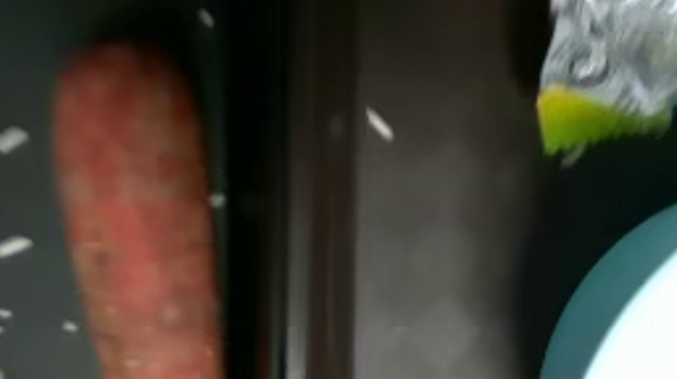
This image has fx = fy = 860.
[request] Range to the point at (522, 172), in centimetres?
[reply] ~18.6 centimetres
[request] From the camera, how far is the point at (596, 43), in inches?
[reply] ~6.3 inches
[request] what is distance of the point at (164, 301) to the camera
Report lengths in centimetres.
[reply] ~15.9 centimetres
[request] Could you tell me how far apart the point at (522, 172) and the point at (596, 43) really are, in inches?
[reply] ~1.5 inches
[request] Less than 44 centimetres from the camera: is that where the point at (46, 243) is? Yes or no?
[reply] Yes
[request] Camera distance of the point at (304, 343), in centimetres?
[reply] ~18.5 centimetres
